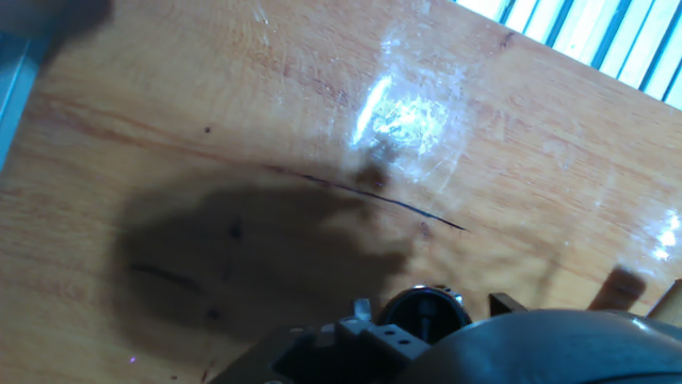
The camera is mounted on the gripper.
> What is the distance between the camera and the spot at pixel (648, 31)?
That's 16.1 inches.
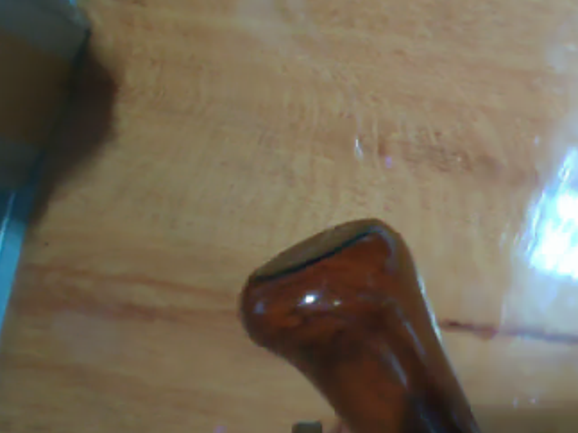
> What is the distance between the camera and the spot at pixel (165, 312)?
That's 16.3 inches.
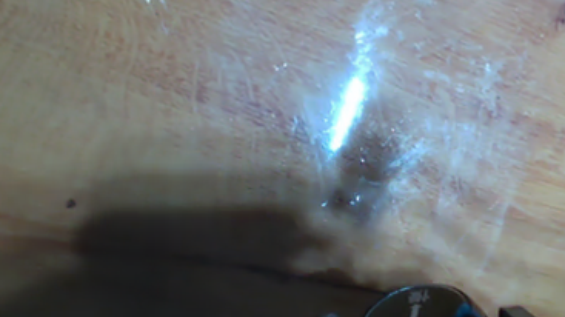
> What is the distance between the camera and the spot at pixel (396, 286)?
That's 13.4 inches.
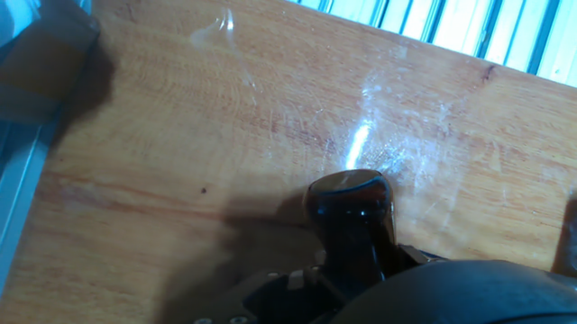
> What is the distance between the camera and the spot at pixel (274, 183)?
That's 13.6 inches.
